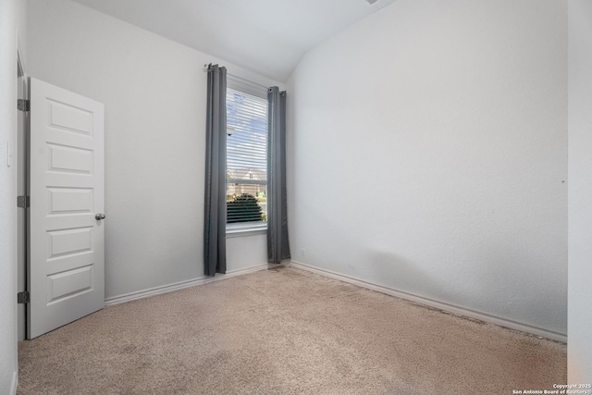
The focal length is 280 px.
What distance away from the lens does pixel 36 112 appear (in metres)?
2.26

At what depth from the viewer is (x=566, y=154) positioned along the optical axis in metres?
2.13

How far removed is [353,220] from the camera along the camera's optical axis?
3607mm

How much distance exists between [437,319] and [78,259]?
327 centimetres

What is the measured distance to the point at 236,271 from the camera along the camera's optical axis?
3990 mm

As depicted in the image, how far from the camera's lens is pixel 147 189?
317 centimetres

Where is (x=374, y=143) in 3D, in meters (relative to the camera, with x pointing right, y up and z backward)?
(0.93, 0.64, -3.38)

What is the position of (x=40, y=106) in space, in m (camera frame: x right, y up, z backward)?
(-2.05, 0.73, -2.28)

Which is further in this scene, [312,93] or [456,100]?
[312,93]

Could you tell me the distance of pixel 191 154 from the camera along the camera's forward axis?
11.5ft

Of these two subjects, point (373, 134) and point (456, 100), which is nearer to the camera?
point (456, 100)

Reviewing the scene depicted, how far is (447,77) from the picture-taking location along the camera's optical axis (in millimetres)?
2750

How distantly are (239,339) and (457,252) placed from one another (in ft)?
6.92

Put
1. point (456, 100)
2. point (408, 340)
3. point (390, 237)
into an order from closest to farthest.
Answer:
point (408, 340) → point (456, 100) → point (390, 237)

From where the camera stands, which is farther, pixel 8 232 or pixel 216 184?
pixel 216 184

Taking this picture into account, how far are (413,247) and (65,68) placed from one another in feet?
12.5

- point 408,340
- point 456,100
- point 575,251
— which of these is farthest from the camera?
point 456,100

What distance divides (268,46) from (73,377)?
3.98m

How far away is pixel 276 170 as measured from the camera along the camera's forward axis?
4336mm

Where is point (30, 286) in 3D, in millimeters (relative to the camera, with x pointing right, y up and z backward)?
(-2071, -694, -2219)

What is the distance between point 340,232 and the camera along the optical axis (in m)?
3.77

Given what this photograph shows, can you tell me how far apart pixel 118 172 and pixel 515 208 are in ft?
12.2

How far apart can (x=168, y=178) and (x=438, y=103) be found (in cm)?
304
